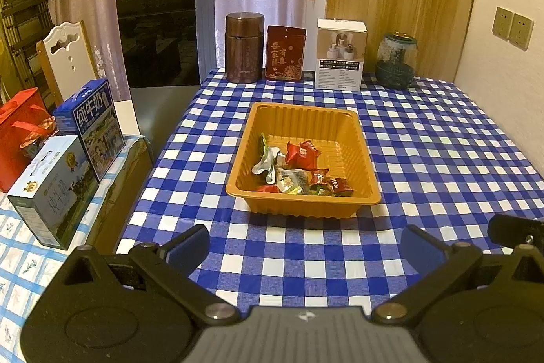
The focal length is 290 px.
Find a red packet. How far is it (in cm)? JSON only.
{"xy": [285, 53], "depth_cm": 80.2}
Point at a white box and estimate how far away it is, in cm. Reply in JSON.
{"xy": [340, 53], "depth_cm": 77.1}
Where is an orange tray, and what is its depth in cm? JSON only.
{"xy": [365, 178], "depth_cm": 45.1}
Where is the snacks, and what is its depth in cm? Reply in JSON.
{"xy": [302, 172], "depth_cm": 50.9}
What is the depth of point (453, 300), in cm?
5.8
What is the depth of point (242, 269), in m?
0.36
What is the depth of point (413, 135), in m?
0.67
